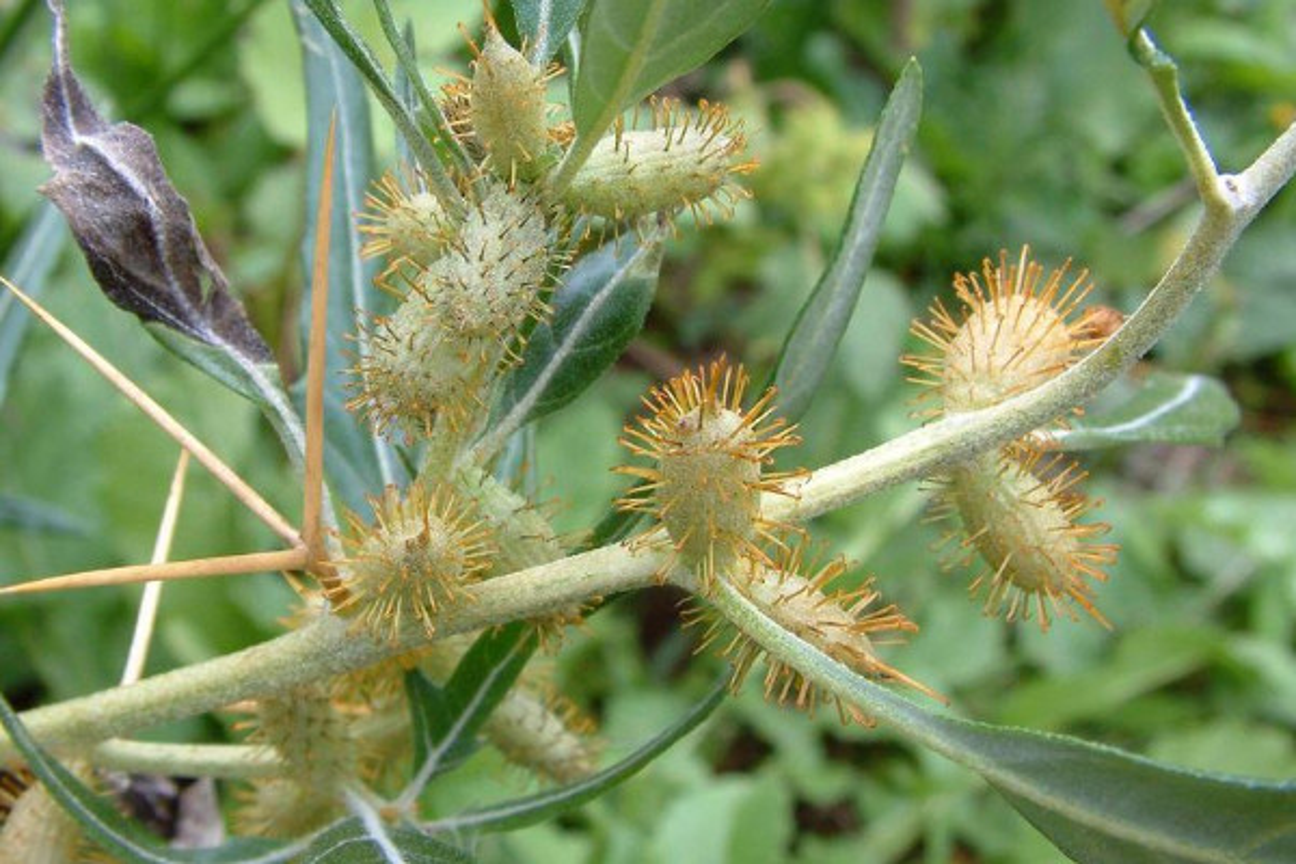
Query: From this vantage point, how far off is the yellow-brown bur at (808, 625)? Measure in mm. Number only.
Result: 117
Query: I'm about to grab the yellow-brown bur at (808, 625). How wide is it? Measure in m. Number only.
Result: 0.008
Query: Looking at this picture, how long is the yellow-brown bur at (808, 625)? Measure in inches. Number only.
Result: 0.6
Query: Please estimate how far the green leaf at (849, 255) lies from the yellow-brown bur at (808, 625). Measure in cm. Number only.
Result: 3.3
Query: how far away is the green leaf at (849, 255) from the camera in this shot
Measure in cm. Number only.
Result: 14.0
